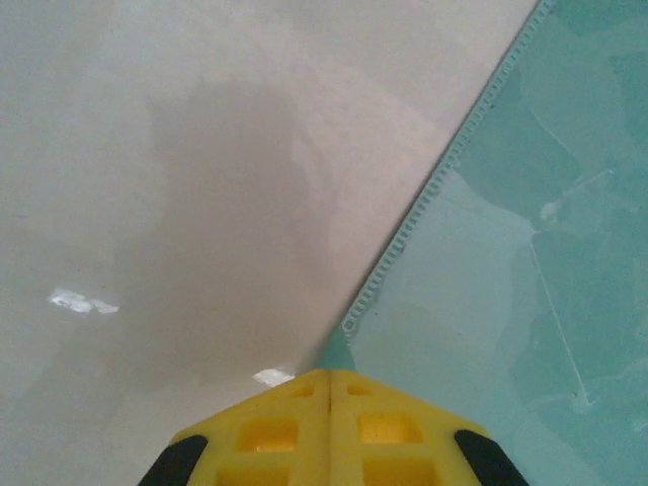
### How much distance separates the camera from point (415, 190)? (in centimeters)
around 10.3 cm

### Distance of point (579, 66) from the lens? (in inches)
around 4.1 in

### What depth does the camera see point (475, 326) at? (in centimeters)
around 11.7 cm

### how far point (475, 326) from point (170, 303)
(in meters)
around 0.085 m

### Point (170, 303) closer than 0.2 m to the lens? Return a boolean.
true

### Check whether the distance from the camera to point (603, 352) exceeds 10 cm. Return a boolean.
true

